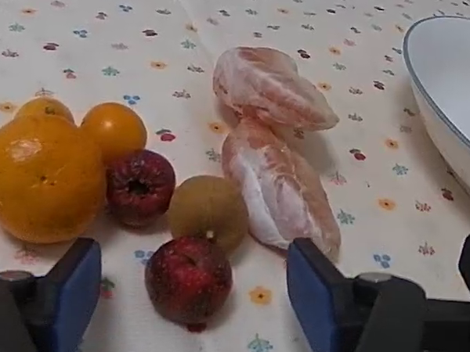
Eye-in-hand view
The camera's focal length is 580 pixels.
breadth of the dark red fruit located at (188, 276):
2.6 cm.
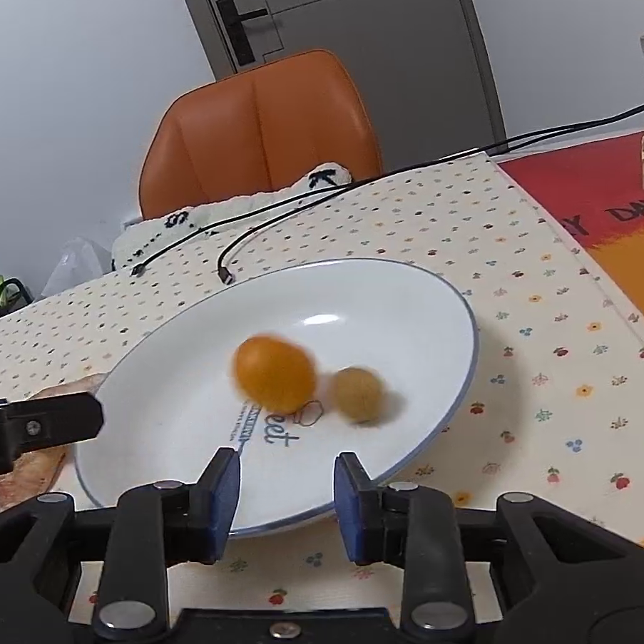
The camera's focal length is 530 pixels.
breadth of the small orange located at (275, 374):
4.4 cm.
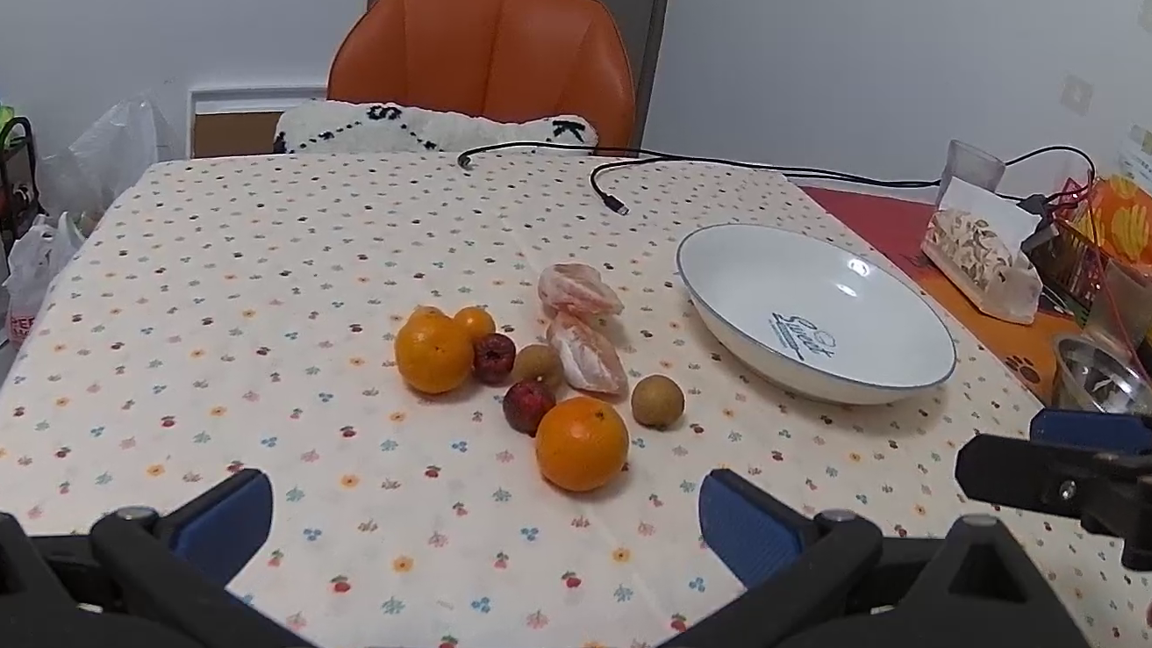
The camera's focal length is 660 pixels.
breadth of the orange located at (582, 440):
4.2 cm.
